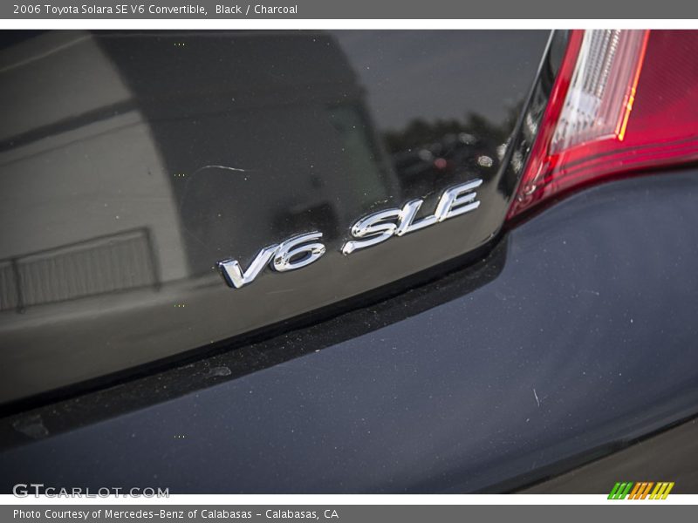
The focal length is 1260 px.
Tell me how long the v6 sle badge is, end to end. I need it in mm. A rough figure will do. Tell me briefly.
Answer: Roughly 180 millimeters.
